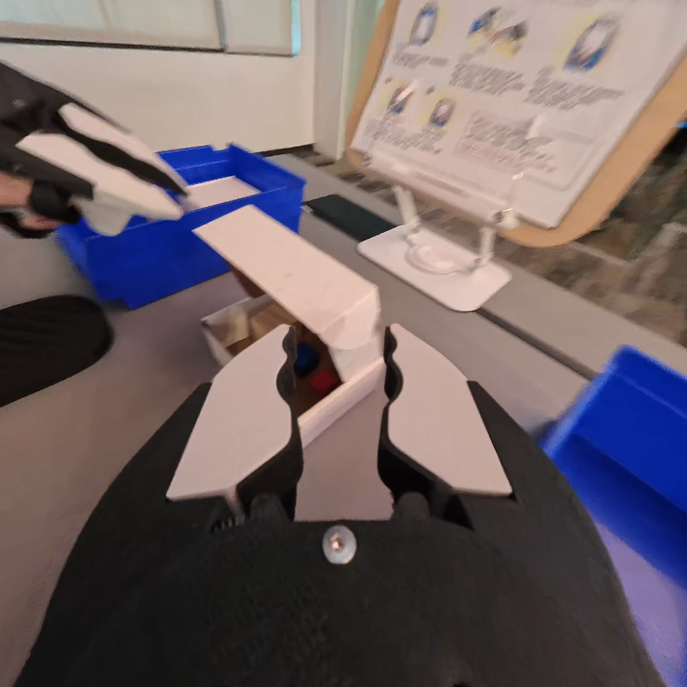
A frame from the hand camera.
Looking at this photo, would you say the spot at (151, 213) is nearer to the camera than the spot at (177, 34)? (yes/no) yes
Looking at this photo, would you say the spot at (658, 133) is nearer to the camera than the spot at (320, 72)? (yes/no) yes
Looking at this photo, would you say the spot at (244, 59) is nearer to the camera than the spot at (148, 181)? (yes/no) no
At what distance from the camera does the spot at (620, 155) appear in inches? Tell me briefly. Approximately 10.0 inches.
